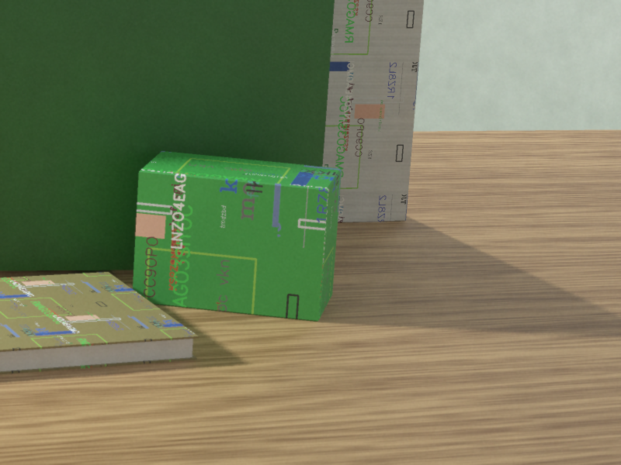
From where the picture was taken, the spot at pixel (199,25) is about 115 centimetres away.
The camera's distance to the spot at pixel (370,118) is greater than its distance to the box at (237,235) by 21 centimetres.
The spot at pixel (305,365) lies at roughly 104 centimetres from the camera.
